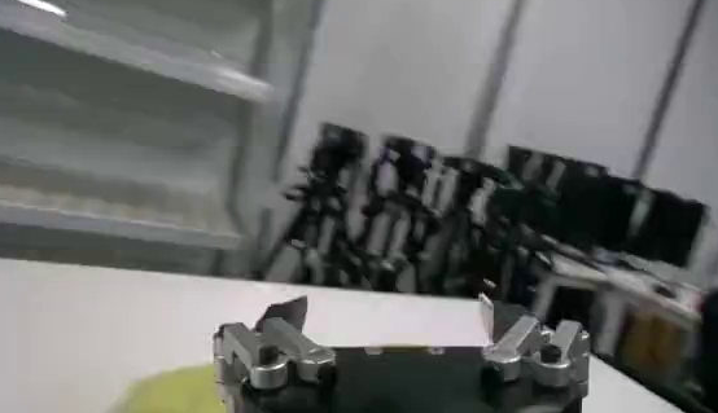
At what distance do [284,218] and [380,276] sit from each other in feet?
1.263

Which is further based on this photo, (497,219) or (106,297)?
(497,219)

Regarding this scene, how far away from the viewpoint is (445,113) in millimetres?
1933

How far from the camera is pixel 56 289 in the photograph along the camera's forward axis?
1.556ft

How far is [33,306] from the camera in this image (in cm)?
43.1

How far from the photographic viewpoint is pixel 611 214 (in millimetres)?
1783

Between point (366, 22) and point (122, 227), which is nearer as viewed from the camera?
point (122, 227)

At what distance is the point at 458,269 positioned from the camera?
1.522 metres

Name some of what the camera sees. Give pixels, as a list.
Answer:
- T-shirt [167,407]

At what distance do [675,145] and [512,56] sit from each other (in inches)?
57.21

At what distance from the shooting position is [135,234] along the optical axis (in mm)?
943

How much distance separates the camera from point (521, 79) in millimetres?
2071

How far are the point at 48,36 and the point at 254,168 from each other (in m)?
0.480

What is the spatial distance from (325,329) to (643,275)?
79.34 inches

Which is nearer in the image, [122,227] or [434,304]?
[434,304]

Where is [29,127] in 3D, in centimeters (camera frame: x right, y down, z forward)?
(-86.4, -20.7, 113.5)

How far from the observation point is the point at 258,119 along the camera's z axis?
115.9 centimetres

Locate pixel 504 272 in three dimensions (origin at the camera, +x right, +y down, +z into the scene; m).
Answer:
(0.543, 0.246, 1.578)
